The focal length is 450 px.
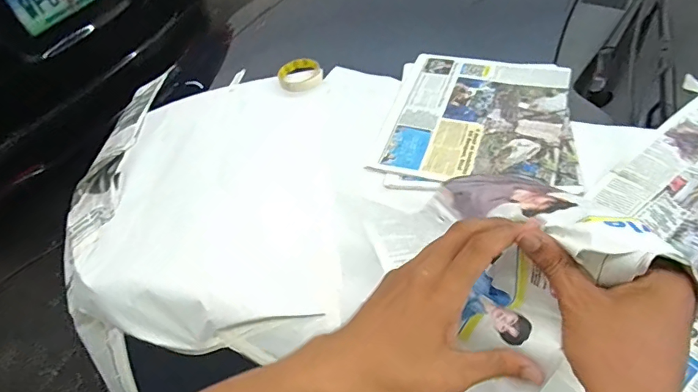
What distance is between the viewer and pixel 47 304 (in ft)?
5.652

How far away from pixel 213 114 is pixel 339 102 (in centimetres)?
25.2

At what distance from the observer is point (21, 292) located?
1.770 m

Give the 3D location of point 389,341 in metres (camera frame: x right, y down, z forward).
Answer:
(0.029, 0.105, 0.324)

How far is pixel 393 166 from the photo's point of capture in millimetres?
710

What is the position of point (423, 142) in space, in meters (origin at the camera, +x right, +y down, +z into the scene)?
(0.121, -0.087, 0.734)

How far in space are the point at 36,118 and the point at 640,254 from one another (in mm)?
2185

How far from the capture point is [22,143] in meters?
1.795

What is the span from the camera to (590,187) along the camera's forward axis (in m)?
0.630

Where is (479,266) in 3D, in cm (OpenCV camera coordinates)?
(9.4, 5.1, 32.1)

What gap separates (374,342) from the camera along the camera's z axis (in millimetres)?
326

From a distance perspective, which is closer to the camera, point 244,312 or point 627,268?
point 627,268

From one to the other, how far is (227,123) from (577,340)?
2.337ft

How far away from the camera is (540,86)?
0.785 meters

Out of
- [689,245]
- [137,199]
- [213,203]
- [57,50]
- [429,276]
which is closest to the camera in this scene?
[429,276]

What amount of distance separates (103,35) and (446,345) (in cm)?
209.7

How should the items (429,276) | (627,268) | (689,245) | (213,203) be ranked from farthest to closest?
(213,203) → (689,245) → (429,276) → (627,268)

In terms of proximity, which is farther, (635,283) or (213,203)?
(213,203)

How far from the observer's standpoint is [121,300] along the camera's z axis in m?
0.703

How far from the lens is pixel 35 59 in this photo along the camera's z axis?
5.697ft

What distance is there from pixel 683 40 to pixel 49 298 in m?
2.683

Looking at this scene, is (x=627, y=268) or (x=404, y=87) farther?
(x=404, y=87)

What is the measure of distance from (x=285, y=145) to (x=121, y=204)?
318 millimetres
